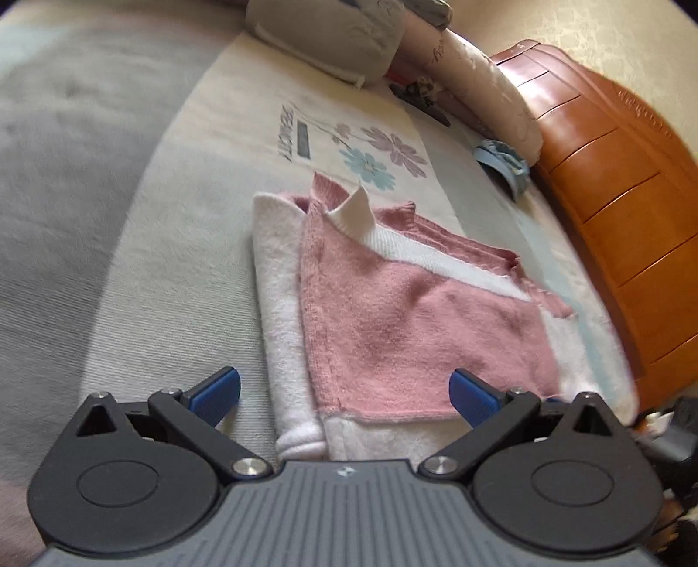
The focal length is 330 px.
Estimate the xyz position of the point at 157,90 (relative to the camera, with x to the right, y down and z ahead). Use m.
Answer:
(-0.172, -0.185, 0.216)

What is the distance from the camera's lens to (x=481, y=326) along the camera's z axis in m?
0.249

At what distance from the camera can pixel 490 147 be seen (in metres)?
0.680

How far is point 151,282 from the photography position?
14.6cm

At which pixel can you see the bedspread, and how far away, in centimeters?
(288,139), 28.2 centimeters

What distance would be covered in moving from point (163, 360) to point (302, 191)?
0.561 feet

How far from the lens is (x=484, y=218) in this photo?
0.463 meters

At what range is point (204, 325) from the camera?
0.503 feet

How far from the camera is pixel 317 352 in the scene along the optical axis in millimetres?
151

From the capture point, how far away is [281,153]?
0.864 feet

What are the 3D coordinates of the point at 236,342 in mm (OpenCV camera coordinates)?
(-56, 24, 159)

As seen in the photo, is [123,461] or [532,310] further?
[532,310]

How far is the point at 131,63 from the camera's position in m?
0.216

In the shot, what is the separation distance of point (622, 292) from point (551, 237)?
0.327 metres

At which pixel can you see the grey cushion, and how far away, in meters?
[323, 35], 0.417 meters

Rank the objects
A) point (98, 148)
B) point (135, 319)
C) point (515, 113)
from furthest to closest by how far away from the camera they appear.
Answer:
point (515, 113) → point (98, 148) → point (135, 319)

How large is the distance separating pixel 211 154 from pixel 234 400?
181 mm

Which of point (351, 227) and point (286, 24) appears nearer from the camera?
point (351, 227)

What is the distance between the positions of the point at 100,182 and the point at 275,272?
130 mm
